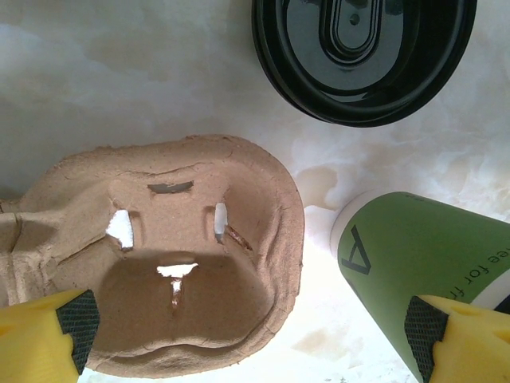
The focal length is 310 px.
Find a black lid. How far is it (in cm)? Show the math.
Location: (355, 63)
Endpoints: (261, 63), (457, 63)
Apparent size = 457 − 261 = 196 px
Real size ≈ 8.3 cm
Distance from the camera = focal length × real size ÷ apparent size = 310 × 8.3 ÷ 196 = 13.1 cm
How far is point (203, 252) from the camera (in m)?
0.169
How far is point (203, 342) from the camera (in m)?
0.140
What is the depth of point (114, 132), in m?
0.143
